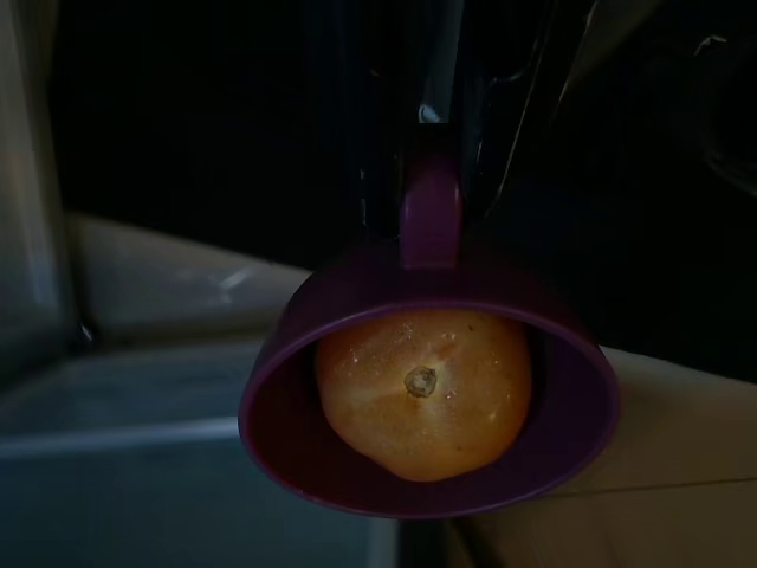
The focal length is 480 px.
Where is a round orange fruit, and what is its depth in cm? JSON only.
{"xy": [424, 383], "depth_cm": 12.9}
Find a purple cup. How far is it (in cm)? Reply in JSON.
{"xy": [432, 282], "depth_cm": 9.2}
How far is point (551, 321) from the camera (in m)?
0.097
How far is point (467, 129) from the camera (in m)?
0.072
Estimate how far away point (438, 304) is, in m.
0.087
